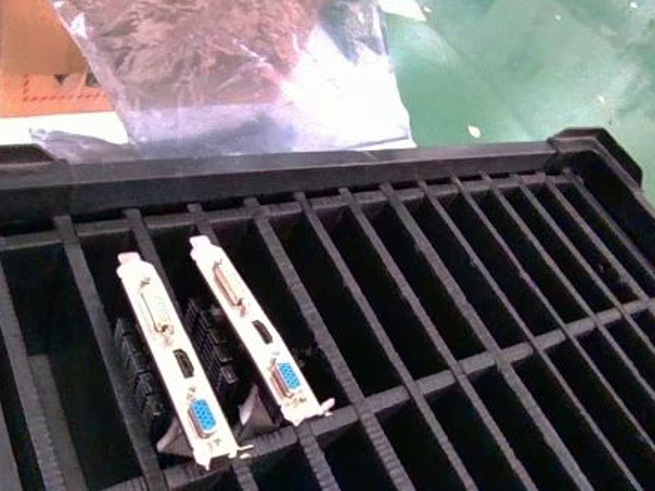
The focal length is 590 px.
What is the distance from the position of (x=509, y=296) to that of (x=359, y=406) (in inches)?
7.52

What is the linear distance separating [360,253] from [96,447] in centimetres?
20.8

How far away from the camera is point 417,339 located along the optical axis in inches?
14.36

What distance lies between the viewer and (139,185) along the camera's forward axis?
1.016 feet

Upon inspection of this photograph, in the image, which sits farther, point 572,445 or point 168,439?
point 572,445

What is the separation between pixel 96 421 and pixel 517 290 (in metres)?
0.308

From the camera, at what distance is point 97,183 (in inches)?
11.54

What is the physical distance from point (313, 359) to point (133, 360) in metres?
0.104

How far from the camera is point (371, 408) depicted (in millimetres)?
302

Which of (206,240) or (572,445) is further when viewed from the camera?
(572,445)

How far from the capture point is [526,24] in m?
3.421

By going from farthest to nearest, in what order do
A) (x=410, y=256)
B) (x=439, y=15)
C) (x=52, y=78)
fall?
(x=439, y=15), (x=52, y=78), (x=410, y=256)

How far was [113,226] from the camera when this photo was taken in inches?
12.04

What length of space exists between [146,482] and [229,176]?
183mm

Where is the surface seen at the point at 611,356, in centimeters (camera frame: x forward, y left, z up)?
(42.9, -20.1, -8.0)

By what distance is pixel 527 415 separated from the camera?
349 millimetres

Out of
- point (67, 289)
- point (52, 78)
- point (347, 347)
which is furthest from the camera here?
point (52, 78)

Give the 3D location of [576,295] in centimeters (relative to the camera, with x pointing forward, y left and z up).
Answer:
(45.0, -18.5, -3.8)

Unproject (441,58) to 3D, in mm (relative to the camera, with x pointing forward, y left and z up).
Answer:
(2680, -492, 814)

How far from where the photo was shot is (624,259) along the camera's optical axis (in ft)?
1.716

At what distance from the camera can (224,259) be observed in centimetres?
30.0

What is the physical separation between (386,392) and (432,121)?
83.14 inches

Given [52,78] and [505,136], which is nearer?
[52,78]
